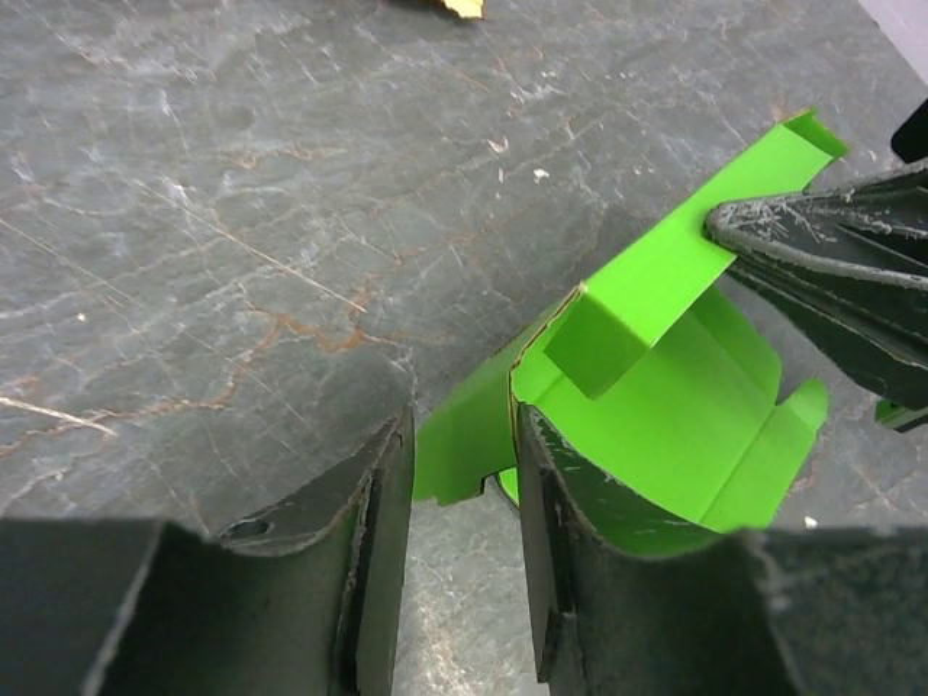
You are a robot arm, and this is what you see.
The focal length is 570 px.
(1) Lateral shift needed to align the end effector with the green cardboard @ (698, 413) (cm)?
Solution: 10.1 right
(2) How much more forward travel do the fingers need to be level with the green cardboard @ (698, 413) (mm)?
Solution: 56
